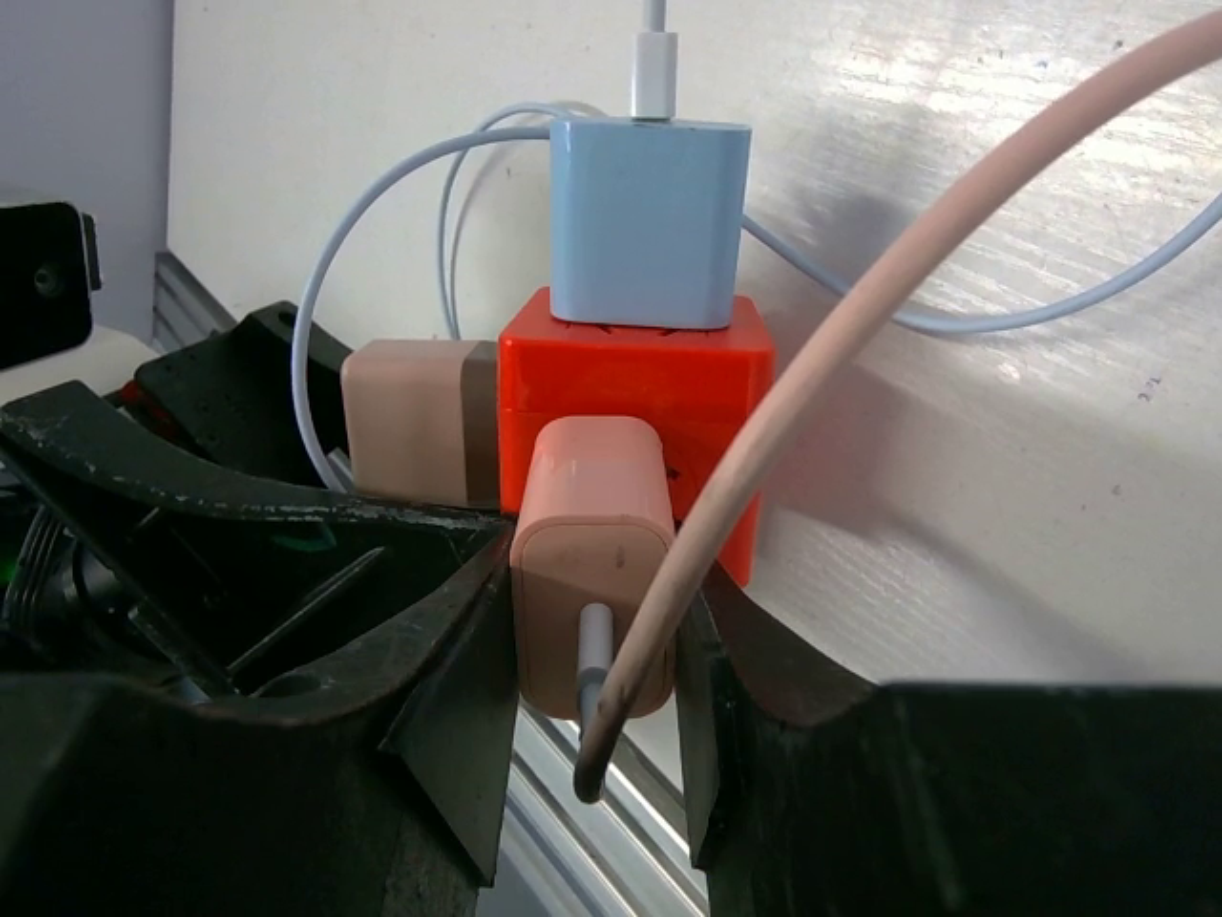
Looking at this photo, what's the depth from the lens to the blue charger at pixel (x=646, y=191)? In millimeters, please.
Looks like 155mm.
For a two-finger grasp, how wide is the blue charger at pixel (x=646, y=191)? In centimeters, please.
4.0cm, roughly.
